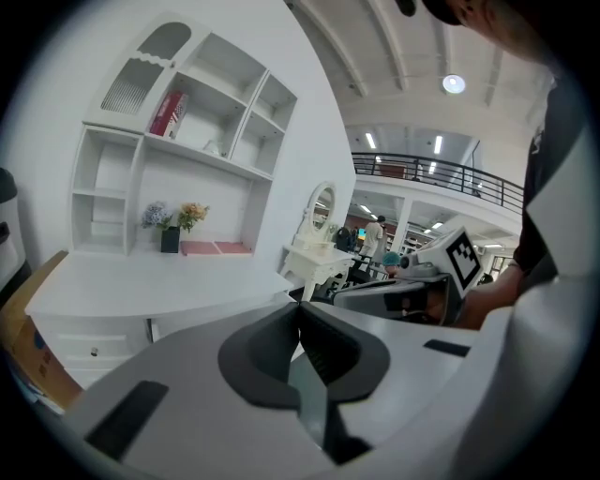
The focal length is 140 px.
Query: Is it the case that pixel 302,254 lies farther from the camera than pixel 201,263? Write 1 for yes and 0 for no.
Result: 1
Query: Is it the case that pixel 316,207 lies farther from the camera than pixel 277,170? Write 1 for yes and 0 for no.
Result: 1
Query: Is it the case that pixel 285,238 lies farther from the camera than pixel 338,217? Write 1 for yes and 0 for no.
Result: 0
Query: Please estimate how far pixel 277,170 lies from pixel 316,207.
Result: ~0.95 m
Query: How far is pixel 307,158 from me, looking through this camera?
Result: ~1.32 m
